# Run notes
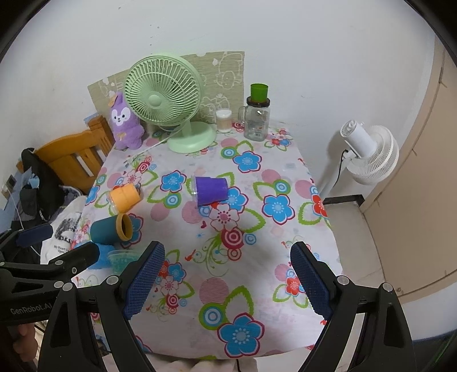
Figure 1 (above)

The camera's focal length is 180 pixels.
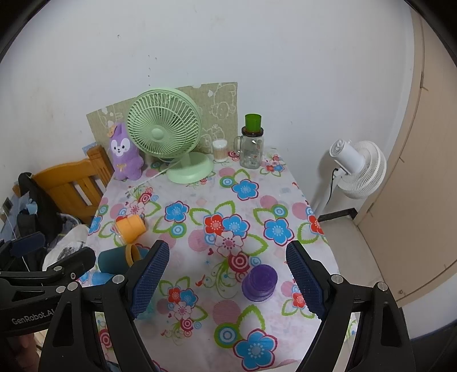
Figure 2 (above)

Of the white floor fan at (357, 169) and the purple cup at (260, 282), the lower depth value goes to the purple cup.
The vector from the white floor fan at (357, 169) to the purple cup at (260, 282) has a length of 66.5 centimetres.
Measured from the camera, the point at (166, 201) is 52.9 centimetres away.
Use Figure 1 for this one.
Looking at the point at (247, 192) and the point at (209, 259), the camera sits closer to the point at (209, 259).
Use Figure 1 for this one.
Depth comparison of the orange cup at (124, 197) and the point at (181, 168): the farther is the point at (181, 168).
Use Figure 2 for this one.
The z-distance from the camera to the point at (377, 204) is 96.0 centimetres.
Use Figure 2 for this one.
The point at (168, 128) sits 39.4 centimetres from the camera.
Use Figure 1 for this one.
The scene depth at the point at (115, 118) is 49.8 centimetres.
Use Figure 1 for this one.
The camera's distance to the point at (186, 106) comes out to 38.8 centimetres.
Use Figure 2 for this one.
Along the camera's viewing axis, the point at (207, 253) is 40.5 centimetres out.
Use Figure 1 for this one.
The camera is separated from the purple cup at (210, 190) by 38.5 centimetres.
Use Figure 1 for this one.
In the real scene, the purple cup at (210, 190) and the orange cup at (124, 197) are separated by 22.2 centimetres, point to point.
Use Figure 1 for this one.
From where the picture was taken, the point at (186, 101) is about 37.3 centimetres away.
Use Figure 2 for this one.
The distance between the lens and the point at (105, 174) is 63.3 centimetres.
